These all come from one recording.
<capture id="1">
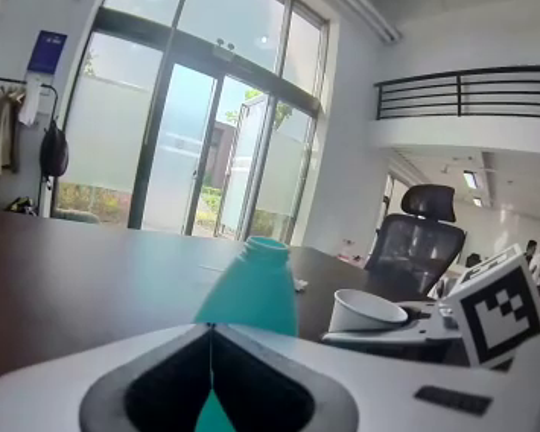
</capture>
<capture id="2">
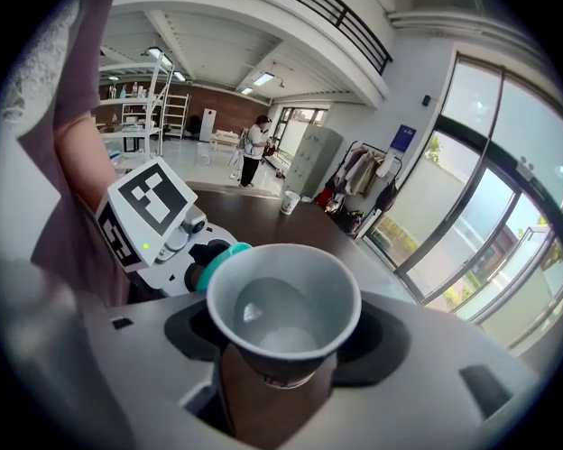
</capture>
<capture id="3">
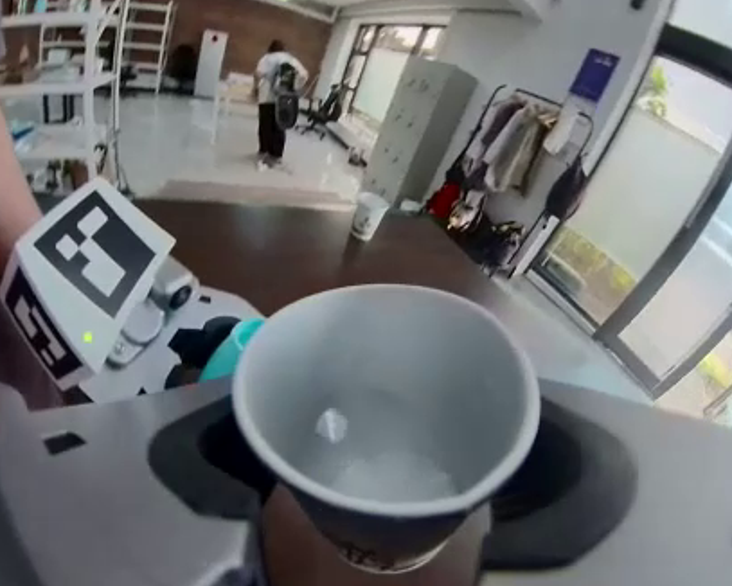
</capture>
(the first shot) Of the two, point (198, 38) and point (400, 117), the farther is point (400, 117).
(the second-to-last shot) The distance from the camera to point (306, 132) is two hundred eighty-five centimetres.
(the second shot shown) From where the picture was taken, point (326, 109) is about three hundred seven centimetres away.
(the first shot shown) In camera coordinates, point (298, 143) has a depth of three hundred sixty-one centimetres.
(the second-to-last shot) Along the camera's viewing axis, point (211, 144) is five hundred five centimetres out.
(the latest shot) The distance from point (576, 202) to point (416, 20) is three hundred eighty-five centimetres.
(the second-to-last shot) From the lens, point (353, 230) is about two hundred eight centimetres away.
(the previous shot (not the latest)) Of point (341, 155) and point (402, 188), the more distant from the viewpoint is point (341, 155).
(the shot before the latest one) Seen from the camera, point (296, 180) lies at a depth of three hundred twenty centimetres.
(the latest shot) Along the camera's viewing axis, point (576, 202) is one hundred fifty-two centimetres out.
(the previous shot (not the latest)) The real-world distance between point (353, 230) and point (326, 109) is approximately three hundred fifty-four centimetres.
